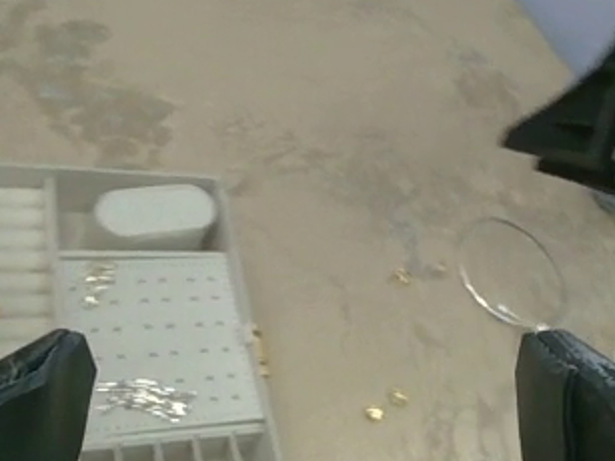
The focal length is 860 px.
Prompt: depth from camera for the spot at pixel (353, 17)
In cm, please. Return JSON.
Response: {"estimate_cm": 82.9}

Prompt: Measure how far the spot at pixel (565, 1) and the spot at pixel (387, 261) are from each other. In cm, please. Return JSON.
Response: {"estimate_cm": 49.1}

Prompt: From the camera, how far is the spot at pixel (565, 1) (cm)? Return JSON.
Response: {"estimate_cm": 98.4}

Prompt: distance the spot at pixel (365, 427) and the spot at pixel (27, 291)
In cm, please. Return JSON.
Response: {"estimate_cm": 24.2}

Prompt: What is the distance between the camera and the spot at pixel (387, 261) (cm)? Return JSON.
Response: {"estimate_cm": 67.2}

Prompt: How far apart are the spot at pixel (451, 443) and the spot at pixel (373, 309) in real space, point to point (cm)? Return JSON.
Response: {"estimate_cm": 11.1}

Prompt: How far does the spot at pixel (365, 427) lie from the point of view of this shot (cm)? Return JSON.
Response: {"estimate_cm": 58.0}

